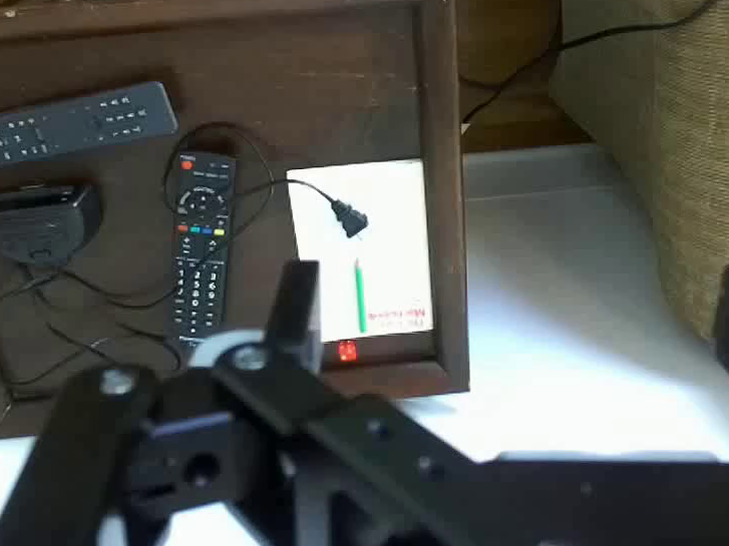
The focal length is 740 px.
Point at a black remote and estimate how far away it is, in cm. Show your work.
Location: (202, 240)
Edges: (177, 248), (229, 248)
Size in the image = 229 - 177 = 52 px
Actual size ≈ 4.6 cm
Depth = focal length * actual size / size in the image = 740 * 4.6 / 52 = 65.5 cm
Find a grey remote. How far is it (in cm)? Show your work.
Location: (75, 123)
Edges: (68, 98), (78, 150)
Size in the image = sqrt((78 - 68)^2 + (150 - 98)^2) = 53 px
Actual size ≈ 4.5 cm
Depth = focal length * actual size / size in the image = 740 * 4.5 / 53 = 62.8 cm
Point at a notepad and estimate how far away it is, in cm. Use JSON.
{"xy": [381, 251], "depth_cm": 70.3}
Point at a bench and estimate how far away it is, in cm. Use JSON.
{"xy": [322, 81], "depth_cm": 63.4}
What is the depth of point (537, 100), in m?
1.346
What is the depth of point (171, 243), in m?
0.700
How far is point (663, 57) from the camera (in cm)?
70.4
